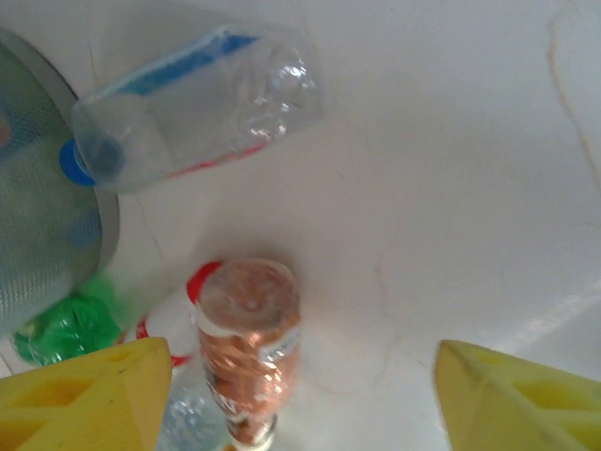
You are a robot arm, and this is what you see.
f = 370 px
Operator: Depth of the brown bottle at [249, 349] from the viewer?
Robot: About 17.8 centimetres.
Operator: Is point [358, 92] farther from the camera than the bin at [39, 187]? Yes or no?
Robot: No.
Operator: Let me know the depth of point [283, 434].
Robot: About 29.5 centimetres.
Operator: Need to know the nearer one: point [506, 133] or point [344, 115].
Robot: Point [506, 133].
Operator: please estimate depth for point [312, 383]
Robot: About 25.8 centimetres.
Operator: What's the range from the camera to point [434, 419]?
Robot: About 22.5 centimetres.
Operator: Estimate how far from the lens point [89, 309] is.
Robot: About 29.3 centimetres.
